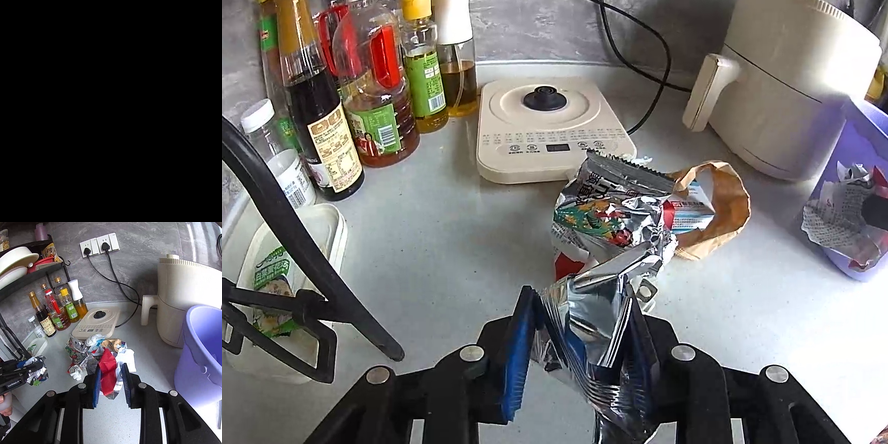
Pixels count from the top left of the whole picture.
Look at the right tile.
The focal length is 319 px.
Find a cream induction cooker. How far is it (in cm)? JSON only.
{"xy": [550, 126], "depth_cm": 35.5}
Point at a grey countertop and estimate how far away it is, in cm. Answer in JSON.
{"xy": [431, 256], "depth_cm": 25.1}
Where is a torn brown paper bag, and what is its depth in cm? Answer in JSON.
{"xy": [724, 204], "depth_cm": 26.7}
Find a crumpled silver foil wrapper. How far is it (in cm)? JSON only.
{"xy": [602, 338], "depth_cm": 9.8}
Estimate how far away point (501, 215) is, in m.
0.291
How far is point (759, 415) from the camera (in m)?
0.054
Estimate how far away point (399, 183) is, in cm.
30.8
